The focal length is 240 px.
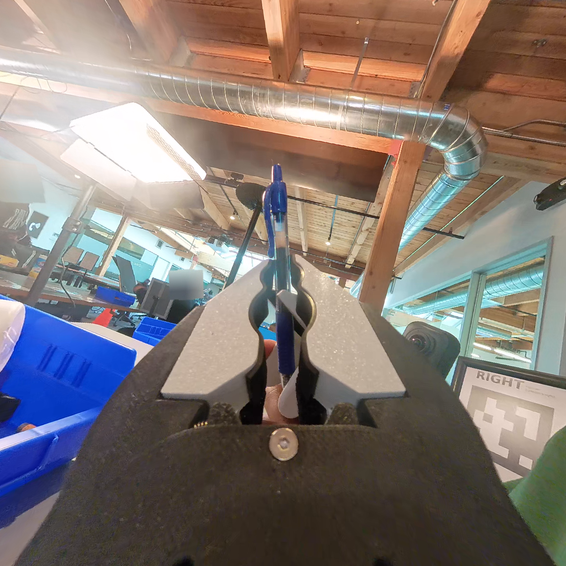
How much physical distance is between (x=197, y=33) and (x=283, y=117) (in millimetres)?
1443

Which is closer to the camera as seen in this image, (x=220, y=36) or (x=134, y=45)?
(x=220, y=36)

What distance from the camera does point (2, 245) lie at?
2374mm

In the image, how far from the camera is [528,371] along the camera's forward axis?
552 millimetres

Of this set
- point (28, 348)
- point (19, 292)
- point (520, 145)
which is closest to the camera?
point (28, 348)

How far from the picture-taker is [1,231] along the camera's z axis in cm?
234.6

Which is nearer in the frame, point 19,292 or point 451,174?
point 19,292

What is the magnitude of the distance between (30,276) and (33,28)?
9.644 ft

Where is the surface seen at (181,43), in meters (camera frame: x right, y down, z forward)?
(-1.022, -2.418, 2.410)

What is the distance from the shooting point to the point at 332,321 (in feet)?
0.285

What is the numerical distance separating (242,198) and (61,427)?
1.809 meters

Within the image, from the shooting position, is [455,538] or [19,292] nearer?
[455,538]

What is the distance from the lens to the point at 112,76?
217.4 centimetres

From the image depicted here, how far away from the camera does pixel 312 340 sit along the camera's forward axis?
0.079 meters

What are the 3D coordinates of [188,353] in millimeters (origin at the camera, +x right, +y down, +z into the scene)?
(-30, 22, 75)

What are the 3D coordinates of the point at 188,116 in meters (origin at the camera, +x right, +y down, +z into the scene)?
(-1.017, -1.798, 2.579)

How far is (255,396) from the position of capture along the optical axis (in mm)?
76

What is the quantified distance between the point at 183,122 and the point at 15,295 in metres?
2.286

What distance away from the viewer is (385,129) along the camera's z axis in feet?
5.631

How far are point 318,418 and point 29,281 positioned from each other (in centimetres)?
253.9

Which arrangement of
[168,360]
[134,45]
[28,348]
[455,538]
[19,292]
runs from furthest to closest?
[134,45] > [19,292] > [28,348] > [168,360] > [455,538]

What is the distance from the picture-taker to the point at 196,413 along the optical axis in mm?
60

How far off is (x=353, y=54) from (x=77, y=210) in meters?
2.541
